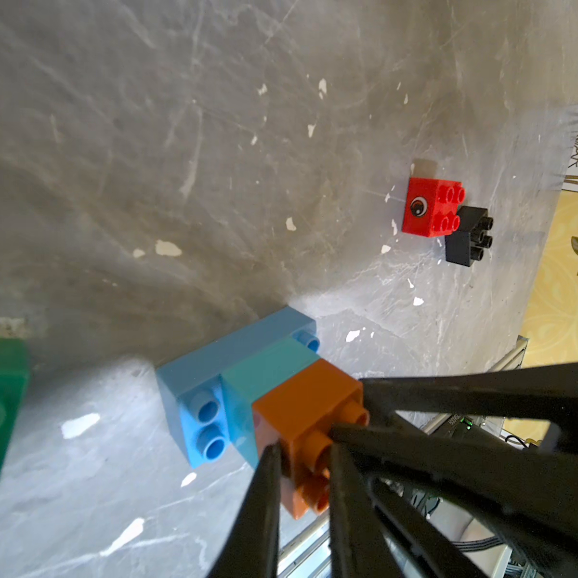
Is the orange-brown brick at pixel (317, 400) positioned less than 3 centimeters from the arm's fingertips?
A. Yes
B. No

A. Yes

